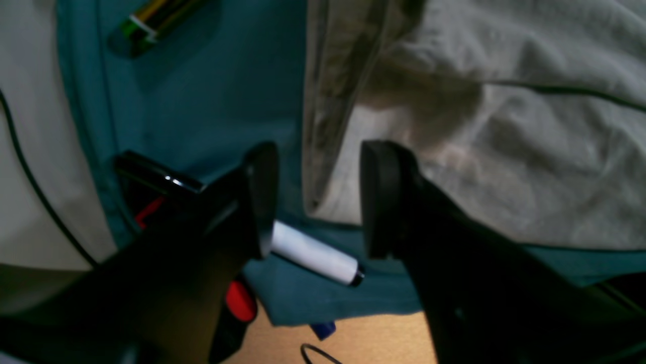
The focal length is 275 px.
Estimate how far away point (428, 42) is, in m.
0.095
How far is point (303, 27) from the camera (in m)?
0.141
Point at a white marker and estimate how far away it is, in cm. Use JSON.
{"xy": [315, 255], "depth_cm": 15.8}
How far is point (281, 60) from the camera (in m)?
0.144
